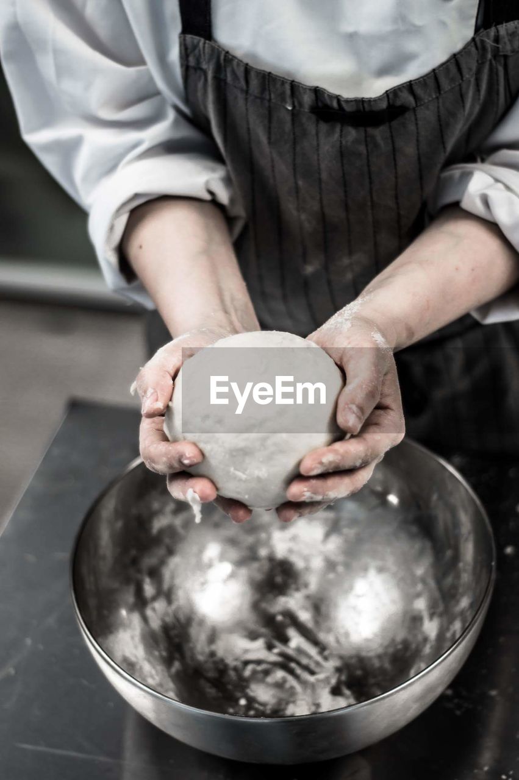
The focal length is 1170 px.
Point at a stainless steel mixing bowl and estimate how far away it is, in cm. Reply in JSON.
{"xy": [287, 609], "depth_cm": 97.7}
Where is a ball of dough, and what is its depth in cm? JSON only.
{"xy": [264, 424], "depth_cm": 84.8}
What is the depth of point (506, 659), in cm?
92.5
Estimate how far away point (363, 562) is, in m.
0.994
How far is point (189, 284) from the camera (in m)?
0.994
